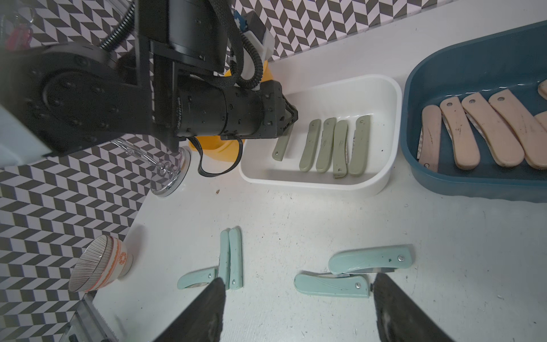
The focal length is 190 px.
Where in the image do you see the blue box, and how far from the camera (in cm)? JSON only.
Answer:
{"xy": [444, 74], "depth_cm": 24.3}

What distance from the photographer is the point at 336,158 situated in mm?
306

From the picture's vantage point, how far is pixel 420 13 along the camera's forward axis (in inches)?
14.39

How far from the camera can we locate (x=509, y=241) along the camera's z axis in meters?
0.187

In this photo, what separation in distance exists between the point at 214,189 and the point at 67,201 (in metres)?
0.432

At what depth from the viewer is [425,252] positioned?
212 mm

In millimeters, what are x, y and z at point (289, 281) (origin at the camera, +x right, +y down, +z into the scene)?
(9, 138, 269)

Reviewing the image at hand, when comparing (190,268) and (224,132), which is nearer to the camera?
(224,132)

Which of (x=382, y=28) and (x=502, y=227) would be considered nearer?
(x=502, y=227)

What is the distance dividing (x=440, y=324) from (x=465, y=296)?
35 millimetres

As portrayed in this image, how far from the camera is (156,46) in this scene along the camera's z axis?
153 mm

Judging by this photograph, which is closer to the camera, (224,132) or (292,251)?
(224,132)

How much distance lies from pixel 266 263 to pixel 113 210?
0.577m

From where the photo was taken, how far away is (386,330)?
7.8 cm

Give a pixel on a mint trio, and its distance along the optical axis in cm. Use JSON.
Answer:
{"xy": [235, 258], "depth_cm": 31.9}

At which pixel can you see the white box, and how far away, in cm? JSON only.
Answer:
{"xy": [384, 118], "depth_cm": 30.1}

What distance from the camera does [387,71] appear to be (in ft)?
1.120

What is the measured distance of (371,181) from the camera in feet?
0.701

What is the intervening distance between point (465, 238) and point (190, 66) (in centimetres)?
31.6

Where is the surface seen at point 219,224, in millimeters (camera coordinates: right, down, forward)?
(-125, 89, 376)
